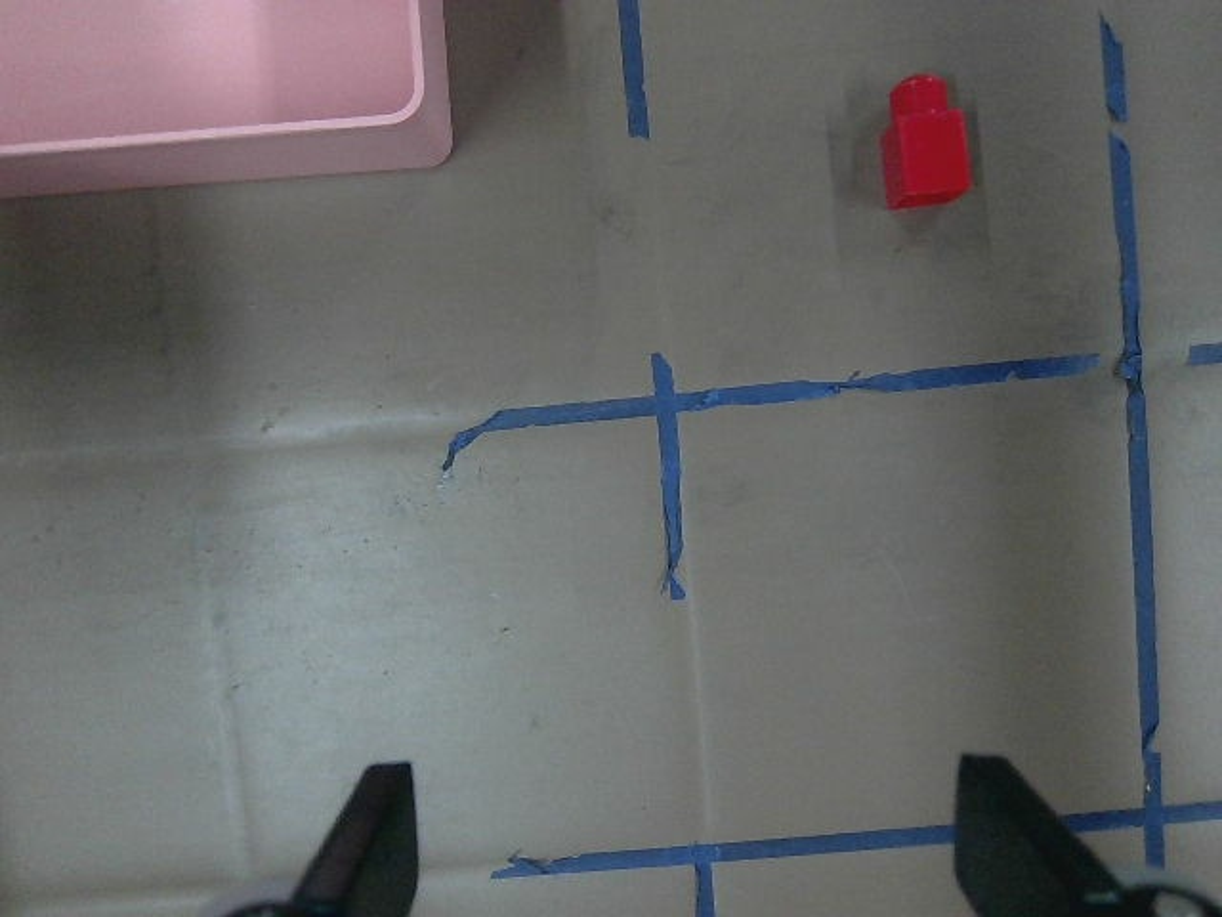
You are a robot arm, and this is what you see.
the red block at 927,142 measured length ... 6.0 centimetres
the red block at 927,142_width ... 3.9 centimetres
